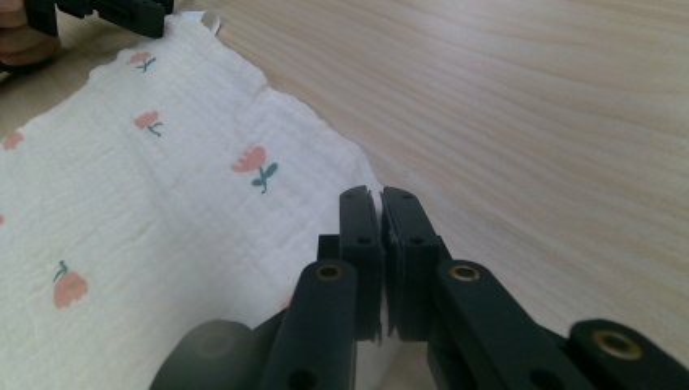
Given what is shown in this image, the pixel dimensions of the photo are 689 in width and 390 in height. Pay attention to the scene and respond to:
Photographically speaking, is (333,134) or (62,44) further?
(62,44)

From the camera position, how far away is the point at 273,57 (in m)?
0.207

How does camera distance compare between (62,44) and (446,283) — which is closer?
(446,283)

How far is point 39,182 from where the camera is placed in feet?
0.656

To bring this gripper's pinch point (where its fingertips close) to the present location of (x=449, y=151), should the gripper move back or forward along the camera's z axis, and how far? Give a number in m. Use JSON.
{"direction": "forward", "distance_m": 0.028}

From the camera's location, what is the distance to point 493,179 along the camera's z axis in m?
0.129

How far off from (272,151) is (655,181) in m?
0.146

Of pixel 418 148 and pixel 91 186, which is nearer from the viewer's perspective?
pixel 418 148

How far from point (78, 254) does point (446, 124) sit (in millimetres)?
175

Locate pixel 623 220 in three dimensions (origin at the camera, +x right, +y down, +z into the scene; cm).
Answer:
(8.8, 0.8, 11.0)

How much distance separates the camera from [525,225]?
0.118 m

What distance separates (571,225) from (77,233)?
210 millimetres

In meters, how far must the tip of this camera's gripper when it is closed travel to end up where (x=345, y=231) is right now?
0.030

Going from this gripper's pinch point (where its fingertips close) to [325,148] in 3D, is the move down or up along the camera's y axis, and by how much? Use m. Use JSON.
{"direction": "up", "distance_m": 0.029}

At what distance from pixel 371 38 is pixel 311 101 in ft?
0.169

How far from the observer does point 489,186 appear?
128mm

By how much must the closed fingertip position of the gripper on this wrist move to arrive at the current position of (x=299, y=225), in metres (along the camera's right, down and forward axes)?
(-0.025, 0.002, 0.016)

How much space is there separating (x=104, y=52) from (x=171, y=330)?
25.5 cm

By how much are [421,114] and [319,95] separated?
0.055 meters

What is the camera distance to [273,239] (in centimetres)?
12.8

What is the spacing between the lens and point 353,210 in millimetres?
93

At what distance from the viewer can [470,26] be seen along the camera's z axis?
17.6cm

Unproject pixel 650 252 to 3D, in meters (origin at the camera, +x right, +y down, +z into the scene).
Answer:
(0.091, 0.017, 0.104)

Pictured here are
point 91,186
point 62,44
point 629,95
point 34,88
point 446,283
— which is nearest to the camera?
point 446,283

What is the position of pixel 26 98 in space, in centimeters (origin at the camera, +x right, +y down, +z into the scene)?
(-24.2, -7.5, 26.8)

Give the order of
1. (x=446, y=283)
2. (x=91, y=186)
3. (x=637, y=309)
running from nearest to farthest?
(x=446, y=283), (x=637, y=309), (x=91, y=186)

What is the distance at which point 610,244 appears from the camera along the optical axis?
0.353 feet
